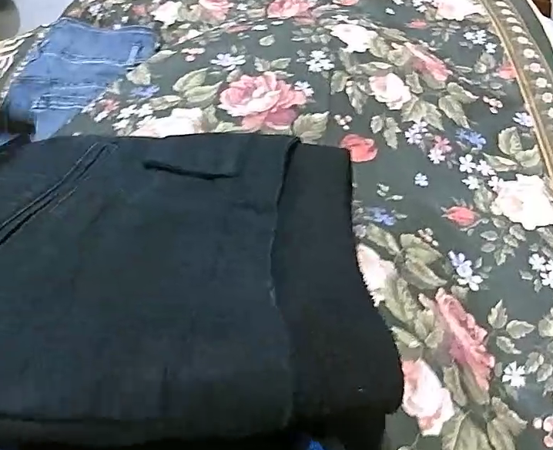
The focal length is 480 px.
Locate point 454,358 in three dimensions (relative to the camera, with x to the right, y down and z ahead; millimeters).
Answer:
(86, 58, 208)

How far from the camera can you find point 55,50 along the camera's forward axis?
577mm

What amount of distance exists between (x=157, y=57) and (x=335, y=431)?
14.46 inches

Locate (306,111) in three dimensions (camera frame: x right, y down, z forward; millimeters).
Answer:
(25, -85, 354)

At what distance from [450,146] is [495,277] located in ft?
0.386

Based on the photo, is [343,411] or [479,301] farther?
[479,301]

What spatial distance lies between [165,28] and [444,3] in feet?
1.238

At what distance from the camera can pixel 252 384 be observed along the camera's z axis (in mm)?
101

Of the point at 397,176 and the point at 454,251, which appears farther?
the point at 397,176

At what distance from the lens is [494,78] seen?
40.9cm

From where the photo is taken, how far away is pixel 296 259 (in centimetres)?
15.4

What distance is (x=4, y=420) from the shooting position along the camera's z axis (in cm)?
8.3

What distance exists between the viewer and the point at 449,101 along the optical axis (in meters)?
0.377

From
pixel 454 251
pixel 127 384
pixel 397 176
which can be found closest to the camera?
pixel 127 384

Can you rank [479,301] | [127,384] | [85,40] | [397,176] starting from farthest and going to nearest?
[85,40] > [397,176] > [479,301] > [127,384]

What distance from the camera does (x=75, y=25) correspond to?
0.604 meters

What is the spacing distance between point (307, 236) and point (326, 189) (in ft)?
0.125

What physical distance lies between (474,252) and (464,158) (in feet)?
0.294

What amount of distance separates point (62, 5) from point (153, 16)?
1.141 meters

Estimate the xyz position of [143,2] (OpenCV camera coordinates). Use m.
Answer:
(-0.180, -0.349, 0.659)

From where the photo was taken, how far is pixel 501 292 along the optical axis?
0.270 metres

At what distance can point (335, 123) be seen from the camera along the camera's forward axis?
35.7 cm

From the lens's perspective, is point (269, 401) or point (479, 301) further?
point (479, 301)
